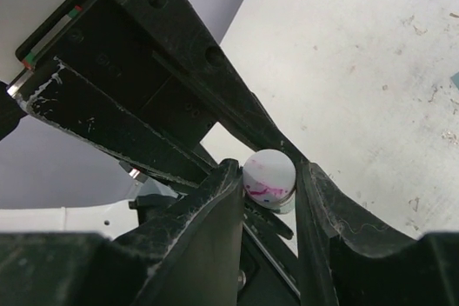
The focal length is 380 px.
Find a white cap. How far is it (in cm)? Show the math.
Pixel: (268, 175)
Edge pixels: (269, 149), (269, 209)
Size in the image = 209 - 149 = 60 px
True size ≈ 2.2 cm
Depth = focal length · true size / size in the image = 380 · 2.2 / 60 = 13.9 cm
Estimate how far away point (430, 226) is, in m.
0.381
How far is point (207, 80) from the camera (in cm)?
15.6
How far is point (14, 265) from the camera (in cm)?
3.1
